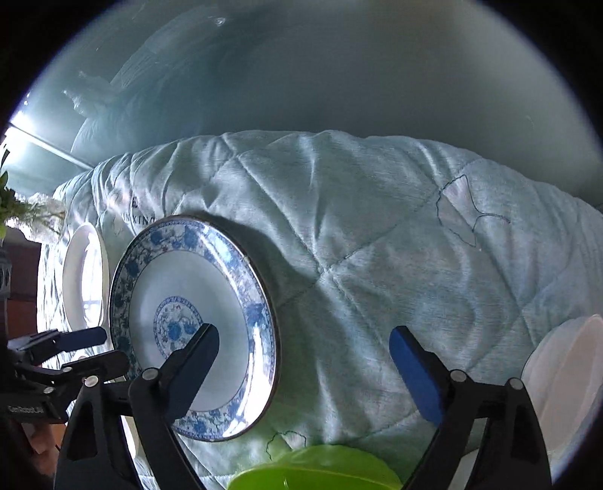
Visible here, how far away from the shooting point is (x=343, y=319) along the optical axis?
0.121m

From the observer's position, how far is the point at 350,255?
12.4 centimetres

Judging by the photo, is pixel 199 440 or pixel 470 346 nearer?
pixel 470 346

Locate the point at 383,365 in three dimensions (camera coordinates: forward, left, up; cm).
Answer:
(11.3, -4.4, -5.7)

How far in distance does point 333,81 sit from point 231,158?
0.435 ft

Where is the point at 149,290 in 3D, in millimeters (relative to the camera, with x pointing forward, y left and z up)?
(155, 124, -23)

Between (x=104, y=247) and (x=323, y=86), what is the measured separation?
28.4 centimetres

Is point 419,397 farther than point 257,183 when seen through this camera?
No

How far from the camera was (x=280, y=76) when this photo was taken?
0.189 metres

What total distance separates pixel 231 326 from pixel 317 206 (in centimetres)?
9.0

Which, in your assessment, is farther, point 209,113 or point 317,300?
point 209,113

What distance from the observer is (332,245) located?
126 millimetres

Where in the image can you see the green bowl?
(316, 469)

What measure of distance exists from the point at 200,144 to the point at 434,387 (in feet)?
0.665

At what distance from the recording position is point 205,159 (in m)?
0.148

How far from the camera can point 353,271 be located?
12.3cm

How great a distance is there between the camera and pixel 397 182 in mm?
122

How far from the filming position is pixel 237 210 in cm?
14.3
